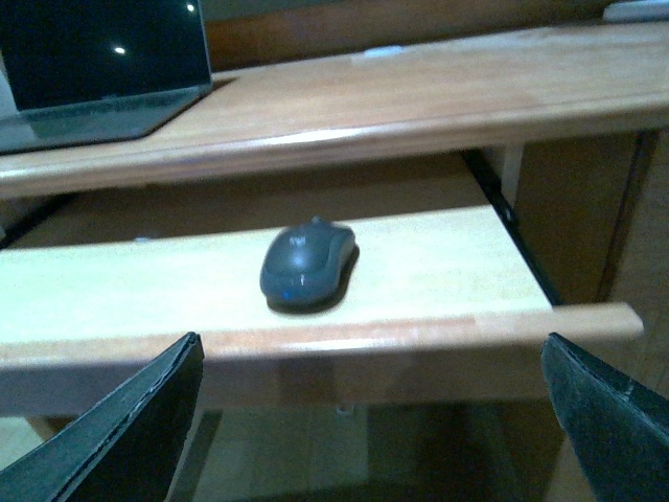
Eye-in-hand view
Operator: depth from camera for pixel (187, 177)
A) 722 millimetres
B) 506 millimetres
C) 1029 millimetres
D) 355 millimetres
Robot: D
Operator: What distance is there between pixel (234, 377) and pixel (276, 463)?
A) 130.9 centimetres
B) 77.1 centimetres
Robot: B
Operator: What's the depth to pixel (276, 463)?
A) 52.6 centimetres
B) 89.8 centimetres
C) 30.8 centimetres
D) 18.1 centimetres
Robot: B
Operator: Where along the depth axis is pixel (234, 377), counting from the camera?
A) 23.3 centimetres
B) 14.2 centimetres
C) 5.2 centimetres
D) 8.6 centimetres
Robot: A
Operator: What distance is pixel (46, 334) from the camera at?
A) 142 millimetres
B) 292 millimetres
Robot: B
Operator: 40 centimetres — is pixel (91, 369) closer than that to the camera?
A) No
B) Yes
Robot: B
